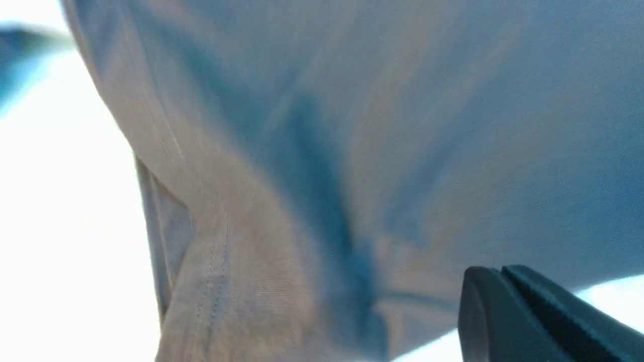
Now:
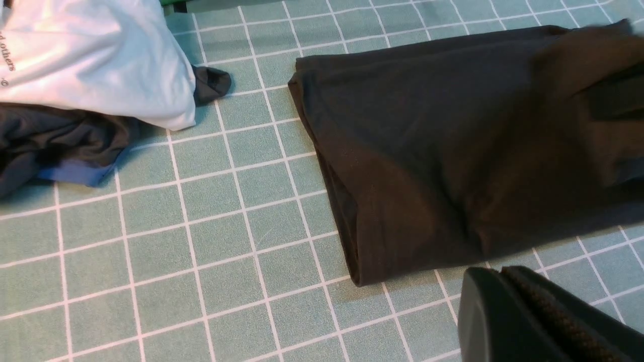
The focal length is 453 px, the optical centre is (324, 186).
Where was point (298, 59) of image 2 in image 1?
out of view
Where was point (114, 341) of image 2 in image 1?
out of view
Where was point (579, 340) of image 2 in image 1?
on the gripper
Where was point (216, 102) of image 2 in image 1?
out of view
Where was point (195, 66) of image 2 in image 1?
out of view
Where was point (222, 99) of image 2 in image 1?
out of view
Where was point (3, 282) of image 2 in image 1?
out of view
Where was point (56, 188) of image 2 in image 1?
out of view
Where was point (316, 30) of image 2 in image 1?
out of view
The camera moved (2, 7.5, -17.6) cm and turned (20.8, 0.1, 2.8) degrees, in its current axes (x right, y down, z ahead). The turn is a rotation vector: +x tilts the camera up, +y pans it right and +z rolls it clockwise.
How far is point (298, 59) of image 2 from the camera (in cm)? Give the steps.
Match in image 1: out of view, so can't triangulate
Depth by eye: about 45.3 cm
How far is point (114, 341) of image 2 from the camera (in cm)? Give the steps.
Match in image 1: out of view, so can't triangulate
Depth by eye: about 33.4 cm
